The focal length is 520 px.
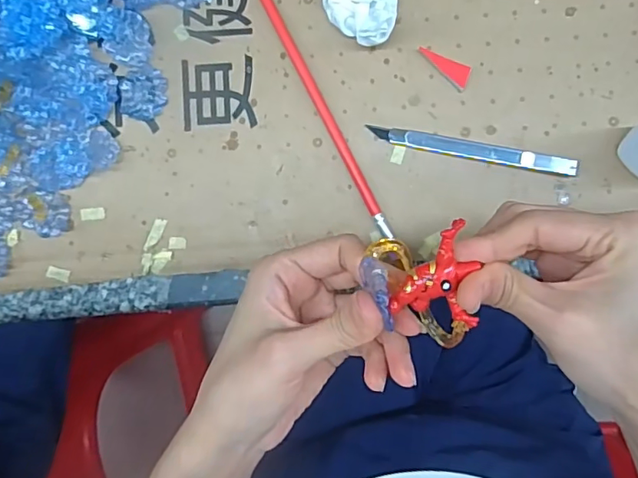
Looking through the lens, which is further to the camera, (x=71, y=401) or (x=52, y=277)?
(x=71, y=401)

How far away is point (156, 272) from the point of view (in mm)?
370

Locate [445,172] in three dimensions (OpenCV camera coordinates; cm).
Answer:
(8.7, -4.6, 33.8)

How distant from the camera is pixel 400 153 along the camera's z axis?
0.343 metres

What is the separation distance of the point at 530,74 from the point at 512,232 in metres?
0.172

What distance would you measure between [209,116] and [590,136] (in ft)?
0.847

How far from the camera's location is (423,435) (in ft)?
1.324

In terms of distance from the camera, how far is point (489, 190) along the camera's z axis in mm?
336

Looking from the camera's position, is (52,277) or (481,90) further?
(52,277)

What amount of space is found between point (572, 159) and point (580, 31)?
3.56 inches

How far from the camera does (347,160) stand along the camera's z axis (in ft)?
1.131

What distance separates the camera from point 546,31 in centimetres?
33.0

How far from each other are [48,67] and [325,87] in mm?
183

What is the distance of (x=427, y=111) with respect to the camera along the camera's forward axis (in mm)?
340

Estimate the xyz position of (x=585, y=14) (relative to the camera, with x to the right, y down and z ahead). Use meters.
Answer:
(0.183, -0.154, 0.326)

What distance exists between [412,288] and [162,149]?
0.220 meters

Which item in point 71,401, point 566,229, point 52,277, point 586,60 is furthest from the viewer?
point 71,401

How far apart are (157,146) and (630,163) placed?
31.4 cm

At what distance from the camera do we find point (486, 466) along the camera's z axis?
0.394m

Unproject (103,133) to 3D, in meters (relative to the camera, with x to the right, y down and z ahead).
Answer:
(-0.141, -0.072, 0.363)

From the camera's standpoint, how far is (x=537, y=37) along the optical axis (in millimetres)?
330

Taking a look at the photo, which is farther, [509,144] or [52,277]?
[52,277]

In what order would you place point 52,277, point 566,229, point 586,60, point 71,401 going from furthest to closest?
point 71,401, point 52,277, point 586,60, point 566,229
